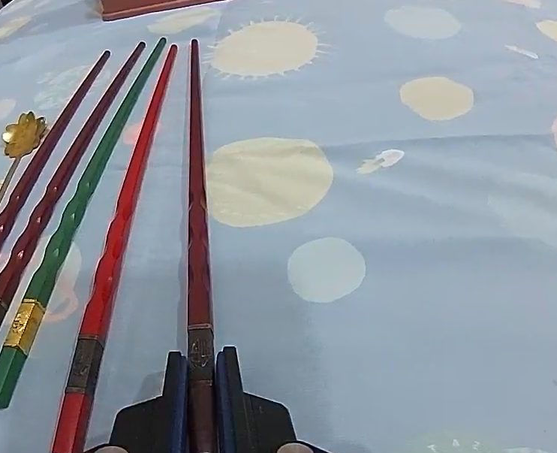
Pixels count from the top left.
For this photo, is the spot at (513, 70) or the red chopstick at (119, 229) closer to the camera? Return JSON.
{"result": "red chopstick at (119, 229)"}
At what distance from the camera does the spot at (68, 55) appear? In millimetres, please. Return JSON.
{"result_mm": 294}
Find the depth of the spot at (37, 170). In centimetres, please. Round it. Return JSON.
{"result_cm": 20}
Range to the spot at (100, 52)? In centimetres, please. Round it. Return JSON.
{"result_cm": 29}
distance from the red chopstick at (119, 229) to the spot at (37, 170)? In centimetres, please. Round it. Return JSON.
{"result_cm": 7}
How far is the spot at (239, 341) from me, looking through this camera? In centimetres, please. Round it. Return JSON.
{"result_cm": 13}
